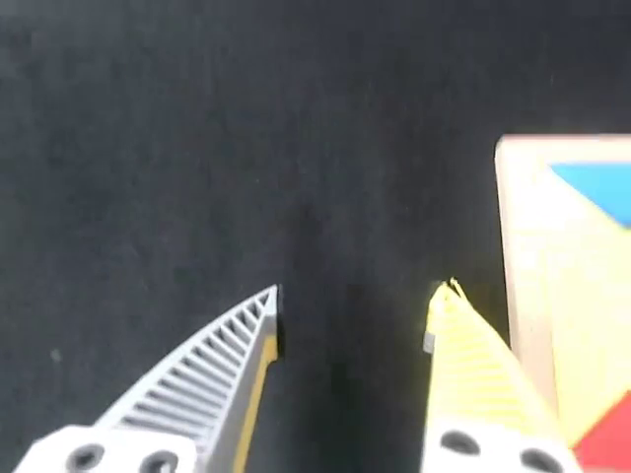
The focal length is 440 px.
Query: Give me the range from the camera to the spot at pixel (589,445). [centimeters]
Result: 13.4 cm
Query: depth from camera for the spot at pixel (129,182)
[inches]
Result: 8.2 in
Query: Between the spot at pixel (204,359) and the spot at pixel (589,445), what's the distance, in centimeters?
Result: 11.8 cm
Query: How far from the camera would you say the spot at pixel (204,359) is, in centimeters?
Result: 10.2 cm
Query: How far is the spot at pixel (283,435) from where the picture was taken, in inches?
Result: 6.1 in
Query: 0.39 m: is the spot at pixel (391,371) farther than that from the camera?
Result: No
